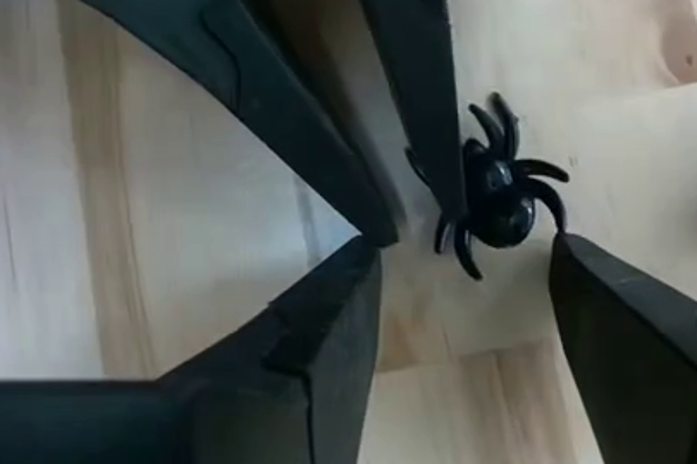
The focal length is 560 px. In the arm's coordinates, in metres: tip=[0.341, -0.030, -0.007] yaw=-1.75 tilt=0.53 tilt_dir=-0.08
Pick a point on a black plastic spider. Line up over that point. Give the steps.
Black plastic spider: pixel (498, 193)
Going straight down, the gripper lands at: (477, 266)
Error right in the image ≈ 0.004 m
Error up in the image ≈ 0.014 m
Image right, in the arm's axes = (cos(yaw), sin(yaw)) = (cos(-1.75), sin(-1.75)) = (-0.178, -0.984)
Image up, in the arm's axes = (-sin(yaw), cos(yaw)) = (0.984, -0.178)
Move = error right * image right + error up * image up = 0.004 * (-0.178, -0.984) + 0.014 * (0.984, -0.178) = (0.013, -0.006) m
Target = tip + move = (0.341, -0.030) + (0.013, -0.006) = (0.354, -0.036) m
Distance to move = sqrt(0.013^2 + (-0.006)^2) = 0.014 m
Lined up before the move (within 0.02 m)? 0.014 < 0.02, so yes
